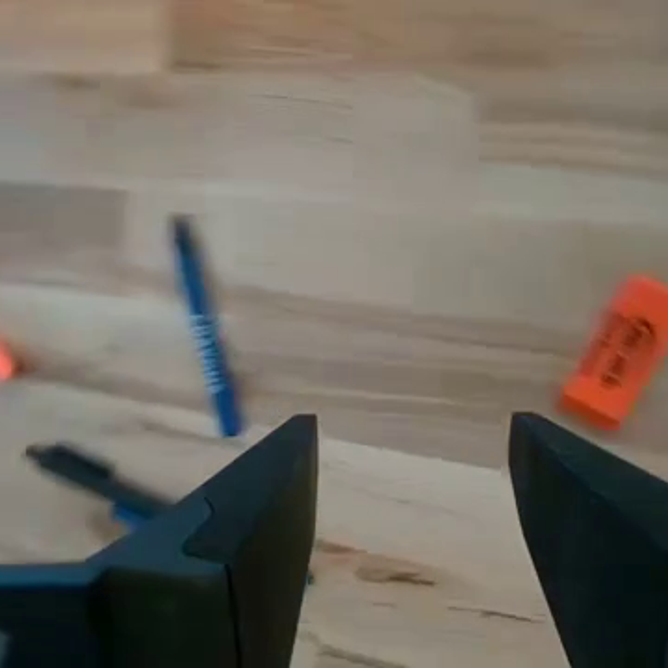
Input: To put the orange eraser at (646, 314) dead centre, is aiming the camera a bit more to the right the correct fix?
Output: Yes.
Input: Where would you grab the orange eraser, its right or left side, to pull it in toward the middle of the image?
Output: Left.
